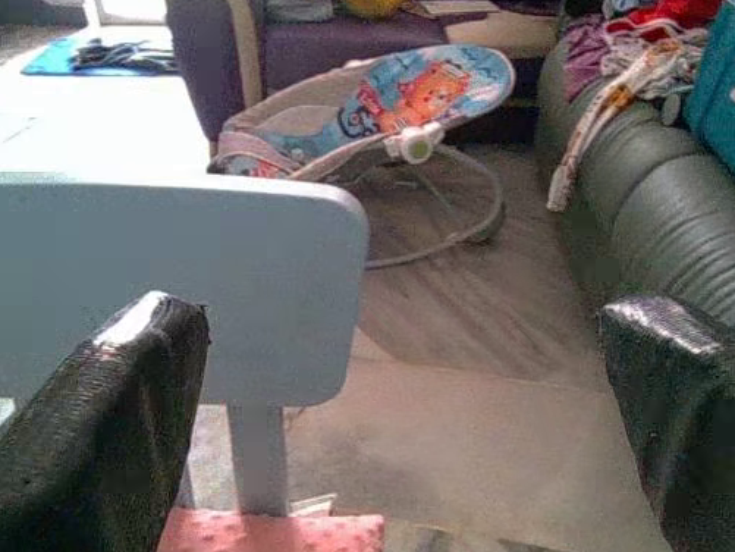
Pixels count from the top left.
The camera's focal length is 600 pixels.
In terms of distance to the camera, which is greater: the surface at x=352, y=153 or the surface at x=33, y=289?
The surface at x=352, y=153 lies farther out.
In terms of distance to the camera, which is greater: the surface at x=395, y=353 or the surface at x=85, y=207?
The surface at x=395, y=353 lies farther out.
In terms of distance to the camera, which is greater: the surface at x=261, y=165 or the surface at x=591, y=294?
The surface at x=261, y=165 lies farther out.
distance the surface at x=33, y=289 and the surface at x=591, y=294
95.5 centimetres
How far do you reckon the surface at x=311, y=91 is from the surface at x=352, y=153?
Looks like 33.2 centimetres.
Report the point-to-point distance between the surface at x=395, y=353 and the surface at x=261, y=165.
Looks like 49.9 centimetres.
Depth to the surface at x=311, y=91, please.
143.4 centimetres, roughly.
